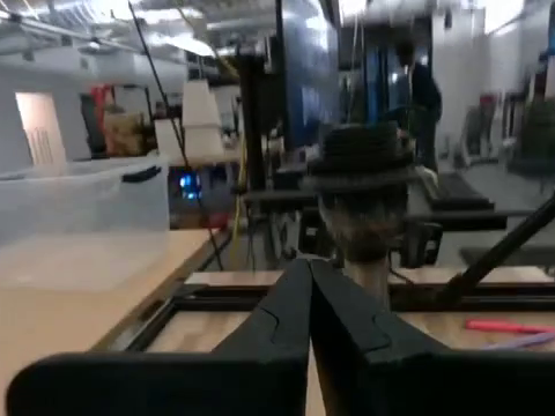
Of the two, the spot at (443,201) and the spot at (305,286), which one is farther back?
the spot at (443,201)
Which has the lower depth value, the spot at (502,61) or the spot at (357,378)?
the spot at (357,378)
distance from camera to the spot at (110,69)?
roughly 514.9 centimetres
How far is the spot at (357,378) located from the spot at (399,341)?
roughly 1.0 centimetres
For this image, determine the depth of the spot at (399,341).
roughly 6.0 centimetres
Checking: how far is the spot at (20,216) from my camera right now?
roughly 78.6 centimetres
